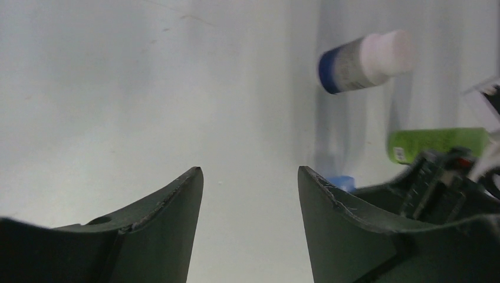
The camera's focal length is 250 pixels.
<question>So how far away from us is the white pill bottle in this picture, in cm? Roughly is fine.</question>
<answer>roughly 24 centimeters</answer>
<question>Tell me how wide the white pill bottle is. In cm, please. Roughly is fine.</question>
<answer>roughly 5 centimeters</answer>
